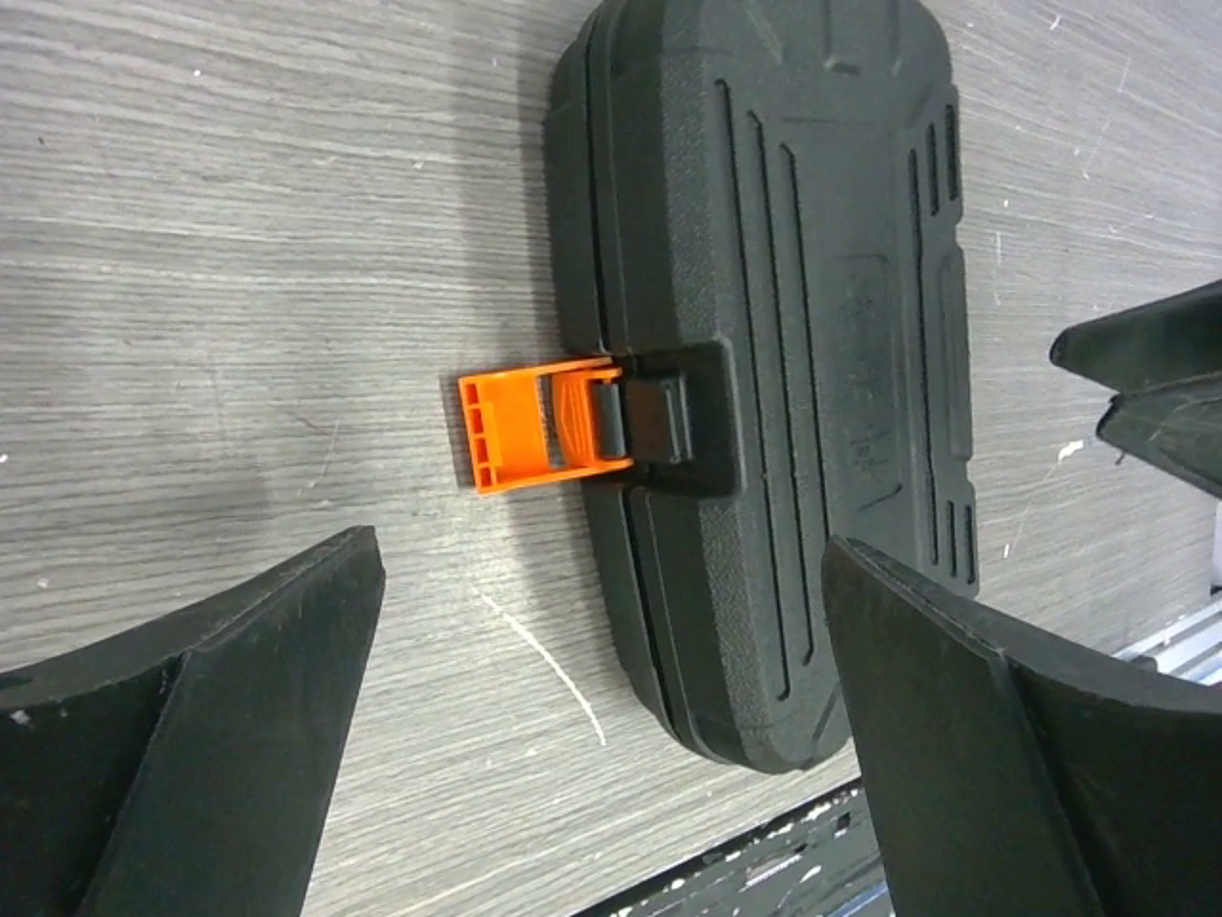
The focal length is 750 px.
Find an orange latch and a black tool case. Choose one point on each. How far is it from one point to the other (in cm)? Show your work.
Orange latch: pixel (506, 402), depth ≈ 23.2 cm
Black tool case: pixel (757, 186), depth ≈ 20.8 cm
Difference in the image plane ≈ 9.3 cm
Depth difference = 23.2 - 20.8 = 2.4 cm
Straight-line distance = √(difference in the image plane² + depth difference²) = √(9.3² + 2.4²) = 9.6 cm
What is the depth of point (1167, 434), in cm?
19.6
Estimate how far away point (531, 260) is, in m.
0.241
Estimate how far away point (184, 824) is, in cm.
8.0
